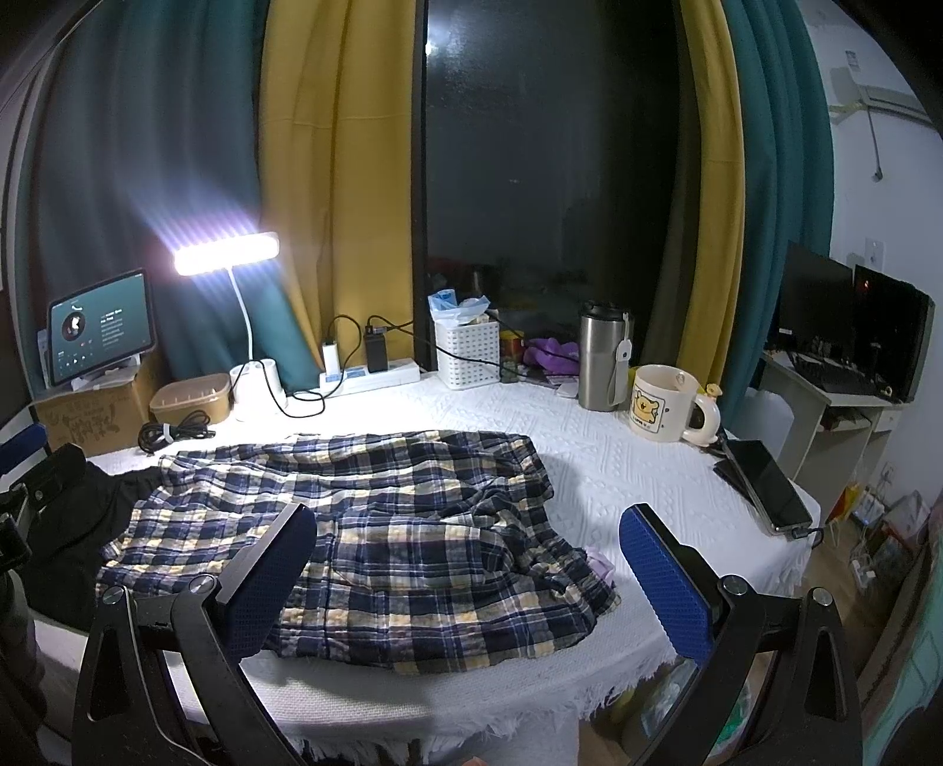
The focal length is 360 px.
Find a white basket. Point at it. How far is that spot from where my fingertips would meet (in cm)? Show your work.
Where the fingertips would meet: at (471, 503), depth ≈ 12.9 cm
White basket: at (476, 342), depth ≈ 61.1 cm
Ahead = object depth - fingertip depth = 61.1 - 12.9 = 48.2 cm
Right of the fingertips ≈ 1.2 cm
Down from the fingertips ≈ -14.0 cm
Straight-line distance = √(ahead² + right² + down²) = √(48.2² + 1.2² + (-14.0)²) = 50.2 cm
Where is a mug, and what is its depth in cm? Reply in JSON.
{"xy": [666, 395], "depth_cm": 43.3}
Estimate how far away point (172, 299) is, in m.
0.481
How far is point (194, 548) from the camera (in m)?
0.260
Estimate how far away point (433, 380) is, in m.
0.680
